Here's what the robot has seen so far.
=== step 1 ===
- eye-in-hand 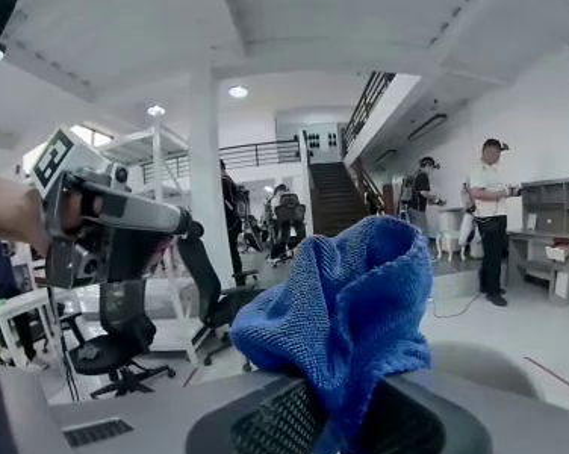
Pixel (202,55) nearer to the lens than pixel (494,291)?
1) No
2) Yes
1

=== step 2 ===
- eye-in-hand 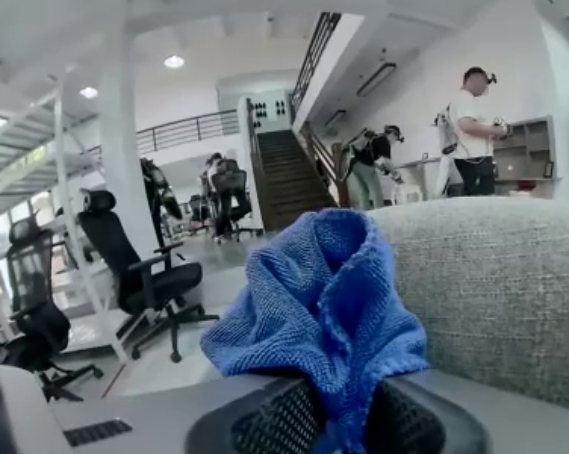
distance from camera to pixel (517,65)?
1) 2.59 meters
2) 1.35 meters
2

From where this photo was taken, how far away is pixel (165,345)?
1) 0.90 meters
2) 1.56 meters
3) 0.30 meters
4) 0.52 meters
2

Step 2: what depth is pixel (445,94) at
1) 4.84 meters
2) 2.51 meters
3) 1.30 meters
2

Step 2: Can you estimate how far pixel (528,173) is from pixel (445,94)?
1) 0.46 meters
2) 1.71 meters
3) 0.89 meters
2

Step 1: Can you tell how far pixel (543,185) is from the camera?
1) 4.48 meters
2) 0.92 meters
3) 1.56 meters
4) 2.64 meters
3

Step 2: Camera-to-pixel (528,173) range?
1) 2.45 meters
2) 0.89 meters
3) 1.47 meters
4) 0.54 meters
3

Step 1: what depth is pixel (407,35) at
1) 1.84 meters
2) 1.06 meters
1

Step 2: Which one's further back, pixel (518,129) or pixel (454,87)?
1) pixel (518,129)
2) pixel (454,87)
2

